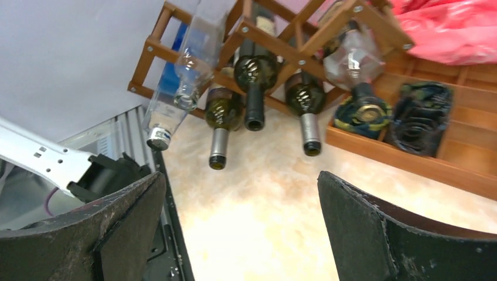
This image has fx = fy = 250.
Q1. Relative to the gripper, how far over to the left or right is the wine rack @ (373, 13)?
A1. 17.3 centimetres right

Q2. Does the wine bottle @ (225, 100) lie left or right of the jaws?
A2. left

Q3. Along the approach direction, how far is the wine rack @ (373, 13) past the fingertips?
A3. 27.1 centimetres

